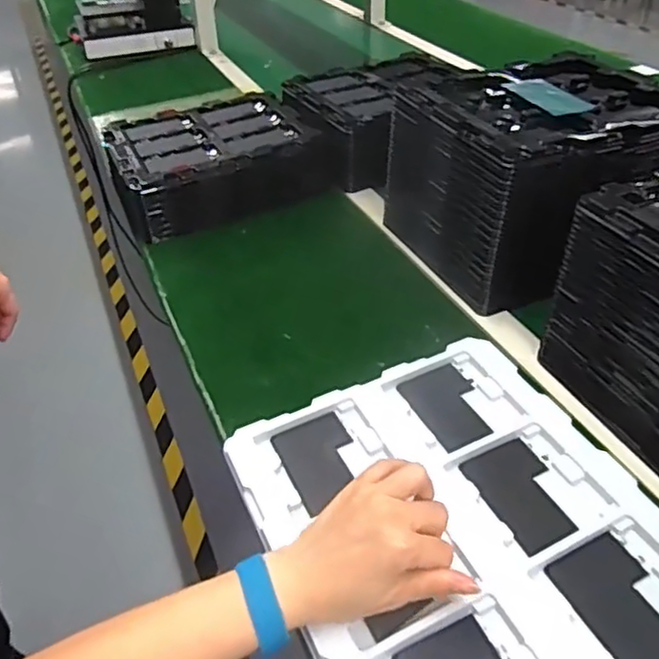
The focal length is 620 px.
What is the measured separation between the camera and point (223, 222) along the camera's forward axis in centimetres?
84.7

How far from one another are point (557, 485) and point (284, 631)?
24.6 cm

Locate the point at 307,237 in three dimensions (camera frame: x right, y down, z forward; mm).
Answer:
(-29, -122, 813)

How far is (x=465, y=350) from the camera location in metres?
0.627

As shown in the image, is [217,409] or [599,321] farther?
[217,409]

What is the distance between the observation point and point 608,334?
534mm

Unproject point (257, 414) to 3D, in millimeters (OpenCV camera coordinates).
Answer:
(-66, 76, 576)

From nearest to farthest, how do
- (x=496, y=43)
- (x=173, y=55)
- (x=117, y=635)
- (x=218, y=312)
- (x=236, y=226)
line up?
(x=117, y=635) < (x=218, y=312) < (x=236, y=226) < (x=173, y=55) < (x=496, y=43)

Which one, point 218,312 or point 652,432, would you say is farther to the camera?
point 218,312

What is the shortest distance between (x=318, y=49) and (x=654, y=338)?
130.5 cm

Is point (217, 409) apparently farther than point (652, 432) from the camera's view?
Yes

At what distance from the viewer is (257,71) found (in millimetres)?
1363

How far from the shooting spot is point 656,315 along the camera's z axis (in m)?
0.485

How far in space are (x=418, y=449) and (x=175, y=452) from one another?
1025mm

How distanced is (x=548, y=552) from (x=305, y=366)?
267 millimetres

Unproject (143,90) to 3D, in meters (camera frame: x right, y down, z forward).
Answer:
(-0.388, -0.499, 1.242)

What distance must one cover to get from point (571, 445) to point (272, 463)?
25.2cm

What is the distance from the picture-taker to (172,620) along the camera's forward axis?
411 mm

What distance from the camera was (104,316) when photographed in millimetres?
1766

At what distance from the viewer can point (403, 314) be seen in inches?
27.25

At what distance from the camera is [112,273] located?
195.6cm

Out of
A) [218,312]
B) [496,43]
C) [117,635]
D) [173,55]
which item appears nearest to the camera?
[117,635]

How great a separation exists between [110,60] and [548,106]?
1.026 metres
